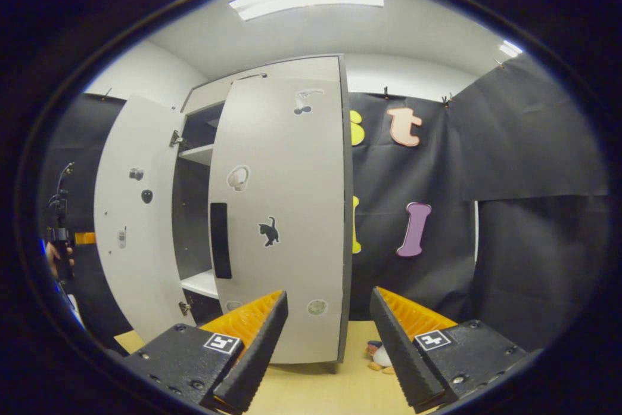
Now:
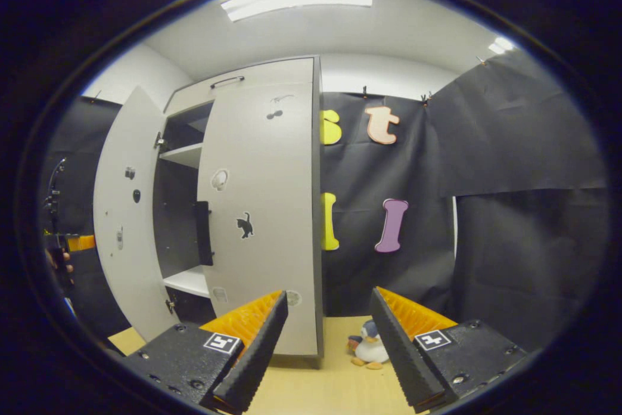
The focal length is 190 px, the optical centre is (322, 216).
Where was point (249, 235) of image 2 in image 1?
[274, 242]
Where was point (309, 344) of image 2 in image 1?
[330, 350]
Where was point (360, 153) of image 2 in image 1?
[383, 155]
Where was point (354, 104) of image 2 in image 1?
[376, 105]
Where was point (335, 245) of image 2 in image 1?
[357, 249]
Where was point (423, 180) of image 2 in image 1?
[446, 184]
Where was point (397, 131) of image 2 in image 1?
[420, 133]
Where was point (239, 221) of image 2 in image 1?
[262, 226]
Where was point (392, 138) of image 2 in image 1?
[416, 140]
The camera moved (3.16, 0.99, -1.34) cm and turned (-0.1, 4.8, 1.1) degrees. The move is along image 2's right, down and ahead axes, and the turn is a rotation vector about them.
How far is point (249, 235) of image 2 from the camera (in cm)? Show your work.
Match in image 1: (274, 242)
Lens distortion: small
Without the rotation = (274, 242) rotated by (0.1, -4.8, -1.1) degrees = (257, 243)
Shift in x = 257 - 249 = 8 px, too small to triangulate
Depth by eye ≈ 35.9 cm
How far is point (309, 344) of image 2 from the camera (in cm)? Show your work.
Match in image 1: (330, 350)
Lens distortion: too large to triangulate
Depth by eye ≈ 38.0 cm
